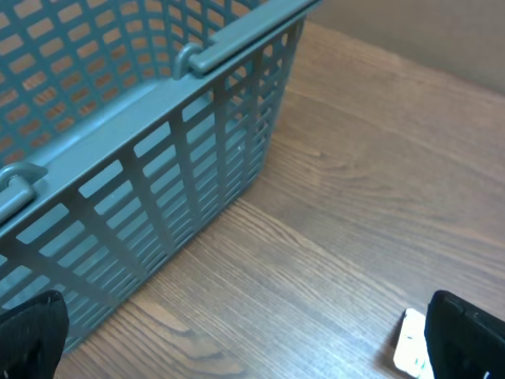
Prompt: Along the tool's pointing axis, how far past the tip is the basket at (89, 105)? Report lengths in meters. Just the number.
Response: 0.384

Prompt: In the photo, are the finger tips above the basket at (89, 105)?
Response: no

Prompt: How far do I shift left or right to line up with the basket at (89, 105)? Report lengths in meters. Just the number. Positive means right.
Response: -0.199

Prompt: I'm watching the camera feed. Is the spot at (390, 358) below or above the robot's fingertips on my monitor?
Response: below

